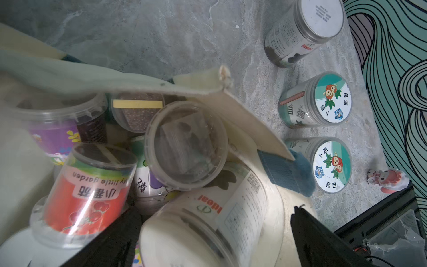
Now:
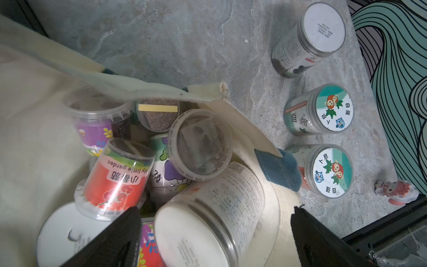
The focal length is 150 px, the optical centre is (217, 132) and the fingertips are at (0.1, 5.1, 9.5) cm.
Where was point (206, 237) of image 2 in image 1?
[201, 254]
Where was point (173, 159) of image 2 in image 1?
[152, 165]
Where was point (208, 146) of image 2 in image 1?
[197, 147]
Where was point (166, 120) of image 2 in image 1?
[148, 118]
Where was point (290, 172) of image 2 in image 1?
[303, 177]
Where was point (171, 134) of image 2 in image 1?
[149, 132]
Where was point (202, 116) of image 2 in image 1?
[189, 110]
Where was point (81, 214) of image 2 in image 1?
[40, 244]
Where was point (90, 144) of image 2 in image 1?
[52, 152]
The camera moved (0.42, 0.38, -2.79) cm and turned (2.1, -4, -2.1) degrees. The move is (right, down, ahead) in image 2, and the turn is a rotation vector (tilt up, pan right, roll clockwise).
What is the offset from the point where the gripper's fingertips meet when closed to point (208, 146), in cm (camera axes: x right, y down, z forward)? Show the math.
Match in image 1: (197, 147)
Lens distortion: small
Corrected for the turn = (197, 147) rotated by (-2.1, 4, 2.1) degrees = (207, 152)
Shift in y = 152 - 146 = 6 px, too small to triangulate
Depth by eye: about 16.3 cm
Right of the camera = (x - centre x) * depth / focal length = (208 - 217) * 16.3 / 150 = -1.0 cm
Down from the camera = (y - centre y) * depth / focal length = (146 - 132) * 16.3 / 150 = 1.5 cm
Offset = (right, down, depth) - fingertips = (-1.0, 1.5, 16.3) - (0.1, 5.1, 9.5) = (-1.1, -3.6, 6.8) cm
Between the fingers? no
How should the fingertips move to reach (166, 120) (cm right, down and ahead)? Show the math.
Match in image 1: (148, 118)
Lens distortion: small
Corrected for the turn = (148, 118) rotated by (-2.1, 4, 2.1) degrees = (161, 122)
Shift in x = 161 - 166 = -5 px, too small to triangulate
Depth by eye: about 20.5 cm
Right of the camera = (x - centre x) * depth / focal length = (166 - 217) * 20.5 / 150 = -7.0 cm
Down from the camera = (y - centre y) * depth / focal length = (120 - 132) * 20.5 / 150 = -1.6 cm
Offset = (right, down, depth) - fingertips = (-7.0, -1.6, 20.5) - (0.1, 5.1, 9.5) = (-7.1, -6.7, 11.0) cm
Between the fingers? no
